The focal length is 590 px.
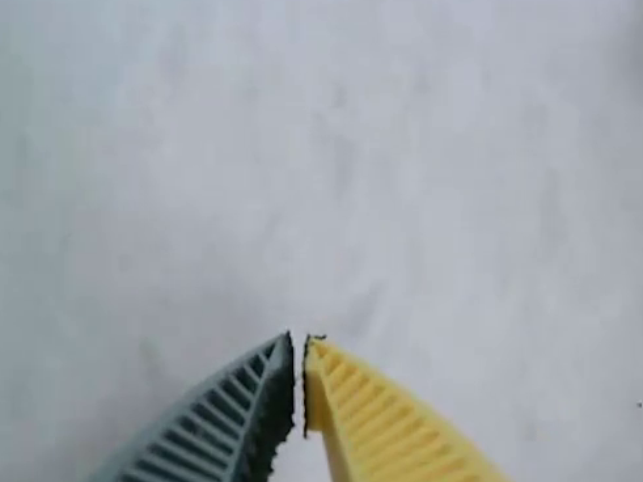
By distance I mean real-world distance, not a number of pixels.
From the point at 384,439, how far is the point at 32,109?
5.18 inches

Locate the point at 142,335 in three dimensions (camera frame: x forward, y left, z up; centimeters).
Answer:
(15.1, 4.5, -2.4)

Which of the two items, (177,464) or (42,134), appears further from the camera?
(42,134)

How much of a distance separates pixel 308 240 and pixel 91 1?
3.77 inches

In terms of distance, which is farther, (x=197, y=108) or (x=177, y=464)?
(x=197, y=108)

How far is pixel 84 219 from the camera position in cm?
15.7

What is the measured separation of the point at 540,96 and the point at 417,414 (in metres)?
0.12

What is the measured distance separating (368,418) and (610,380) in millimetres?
89

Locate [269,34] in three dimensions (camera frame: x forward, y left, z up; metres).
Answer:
(0.176, 0.016, 0.062)

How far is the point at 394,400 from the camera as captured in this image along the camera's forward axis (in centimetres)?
10.5

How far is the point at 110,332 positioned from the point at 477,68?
129mm

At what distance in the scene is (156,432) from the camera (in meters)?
0.09

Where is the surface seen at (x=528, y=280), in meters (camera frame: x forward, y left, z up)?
(0.163, -0.057, -0.011)

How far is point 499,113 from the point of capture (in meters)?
0.18

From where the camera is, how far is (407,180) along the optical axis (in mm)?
168

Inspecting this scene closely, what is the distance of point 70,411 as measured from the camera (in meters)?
0.14

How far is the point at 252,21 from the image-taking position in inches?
6.96

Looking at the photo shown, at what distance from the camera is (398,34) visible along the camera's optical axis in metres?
0.18

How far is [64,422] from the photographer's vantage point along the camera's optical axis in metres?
0.14

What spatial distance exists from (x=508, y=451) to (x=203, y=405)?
0.09 meters
